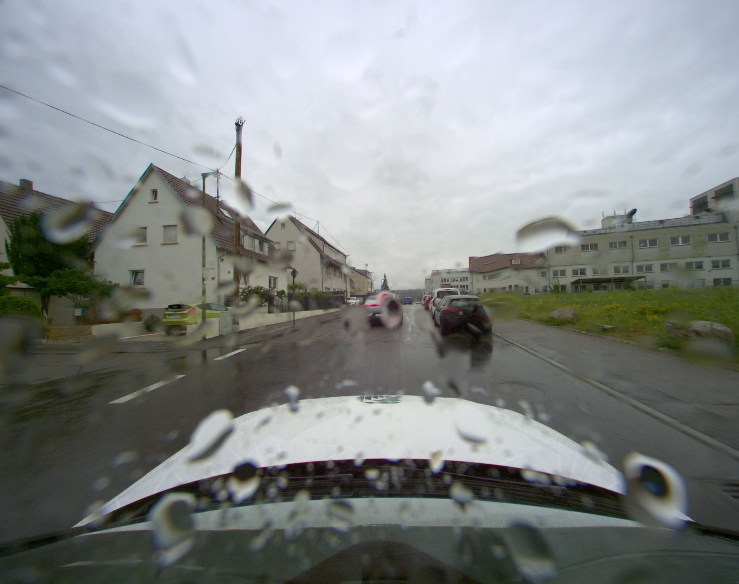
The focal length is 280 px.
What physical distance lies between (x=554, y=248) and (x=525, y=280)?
8.56 m

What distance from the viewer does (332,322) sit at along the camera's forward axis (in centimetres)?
1736

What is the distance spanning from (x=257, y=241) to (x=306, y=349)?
54.5 feet

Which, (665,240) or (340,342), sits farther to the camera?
(665,240)

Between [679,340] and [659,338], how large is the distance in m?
0.66

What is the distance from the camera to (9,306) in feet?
39.1

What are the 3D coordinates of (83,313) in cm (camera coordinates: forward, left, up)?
(1455, 1533, -119)

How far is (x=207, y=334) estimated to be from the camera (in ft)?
35.0

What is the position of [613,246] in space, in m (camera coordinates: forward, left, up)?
(54.86, -47.36, 8.57)

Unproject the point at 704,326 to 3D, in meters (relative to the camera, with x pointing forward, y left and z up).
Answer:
(5.47, -6.53, -0.71)

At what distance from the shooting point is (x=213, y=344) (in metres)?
10.9

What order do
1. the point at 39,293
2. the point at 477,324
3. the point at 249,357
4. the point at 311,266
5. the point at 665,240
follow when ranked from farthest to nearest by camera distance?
the point at 665,240 → the point at 311,266 → the point at 39,293 → the point at 249,357 → the point at 477,324

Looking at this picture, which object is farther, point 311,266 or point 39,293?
point 311,266

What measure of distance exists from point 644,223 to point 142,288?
79346 mm

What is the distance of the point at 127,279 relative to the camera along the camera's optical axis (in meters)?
17.6

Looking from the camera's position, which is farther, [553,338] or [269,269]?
[269,269]

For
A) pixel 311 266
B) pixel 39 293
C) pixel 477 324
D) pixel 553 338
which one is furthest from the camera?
pixel 311 266

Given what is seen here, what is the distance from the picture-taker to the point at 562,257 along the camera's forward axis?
5757cm

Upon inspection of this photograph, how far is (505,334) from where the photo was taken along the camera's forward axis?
959cm

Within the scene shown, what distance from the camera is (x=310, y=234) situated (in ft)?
122

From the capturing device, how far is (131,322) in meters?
16.2

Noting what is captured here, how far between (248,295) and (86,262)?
472 inches

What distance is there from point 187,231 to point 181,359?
9070 millimetres
